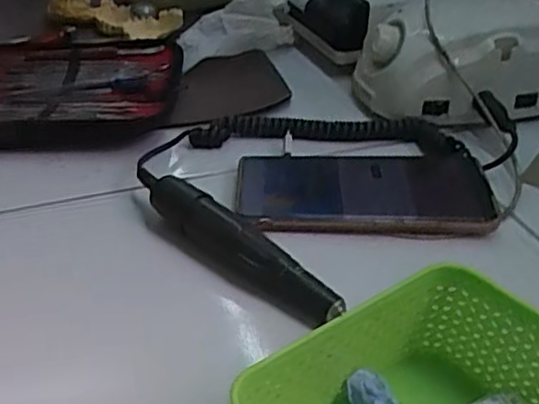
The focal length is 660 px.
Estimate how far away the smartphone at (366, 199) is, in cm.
43.2
